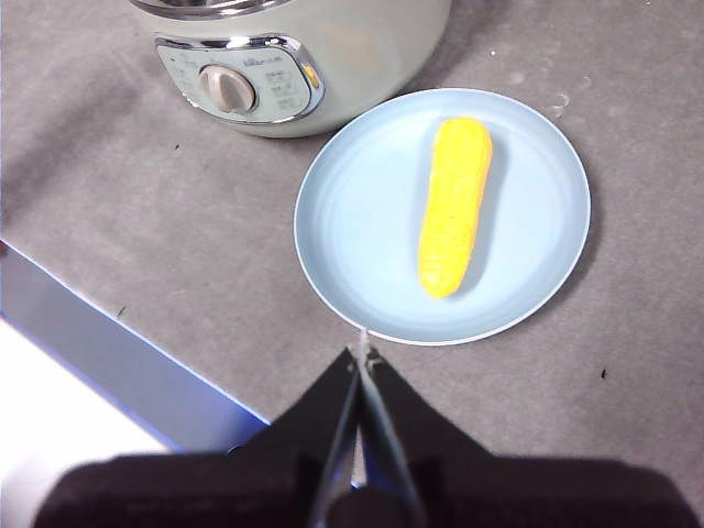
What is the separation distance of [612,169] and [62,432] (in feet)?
1.42

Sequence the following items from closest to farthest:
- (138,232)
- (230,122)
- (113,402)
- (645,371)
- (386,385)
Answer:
(386,385), (645,371), (113,402), (230,122), (138,232)

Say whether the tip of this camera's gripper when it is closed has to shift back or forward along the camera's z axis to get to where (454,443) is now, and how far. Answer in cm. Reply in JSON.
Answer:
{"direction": "back", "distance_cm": 5.2}

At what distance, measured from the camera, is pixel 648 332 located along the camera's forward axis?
0.30 m

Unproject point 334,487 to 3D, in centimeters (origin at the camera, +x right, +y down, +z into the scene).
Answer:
(-0.5, 4.0, 8.8)

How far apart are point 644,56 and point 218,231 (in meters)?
0.36

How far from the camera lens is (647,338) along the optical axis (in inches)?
11.61

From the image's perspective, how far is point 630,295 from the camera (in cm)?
30.7

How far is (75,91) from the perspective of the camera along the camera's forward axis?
0.53 m

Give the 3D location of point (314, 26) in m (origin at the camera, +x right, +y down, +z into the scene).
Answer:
(-0.030, -0.149, 0.314)

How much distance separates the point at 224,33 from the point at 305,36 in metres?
0.05

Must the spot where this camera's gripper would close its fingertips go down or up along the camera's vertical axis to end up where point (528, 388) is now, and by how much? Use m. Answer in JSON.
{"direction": "down", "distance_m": 0.050}

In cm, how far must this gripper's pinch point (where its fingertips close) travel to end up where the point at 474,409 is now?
19.2

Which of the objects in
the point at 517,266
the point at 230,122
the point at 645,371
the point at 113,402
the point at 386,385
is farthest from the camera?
the point at 230,122

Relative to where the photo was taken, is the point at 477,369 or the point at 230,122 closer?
the point at 477,369

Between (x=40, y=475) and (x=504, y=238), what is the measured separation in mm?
365

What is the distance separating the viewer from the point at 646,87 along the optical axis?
0.36 metres

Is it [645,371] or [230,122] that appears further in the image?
[230,122]

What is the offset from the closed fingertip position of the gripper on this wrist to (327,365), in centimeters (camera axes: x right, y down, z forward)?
(-2.3, 4.4, 20.1)

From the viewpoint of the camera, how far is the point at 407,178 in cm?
37.6

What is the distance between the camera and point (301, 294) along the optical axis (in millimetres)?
362

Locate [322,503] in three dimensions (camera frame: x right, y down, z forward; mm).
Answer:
(-6, 35, 72)

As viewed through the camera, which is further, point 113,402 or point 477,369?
point 113,402

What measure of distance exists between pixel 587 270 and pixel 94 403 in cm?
35.8

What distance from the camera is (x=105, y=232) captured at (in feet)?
1.42

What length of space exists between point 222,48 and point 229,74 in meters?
0.02

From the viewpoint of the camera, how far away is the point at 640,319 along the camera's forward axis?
300 mm
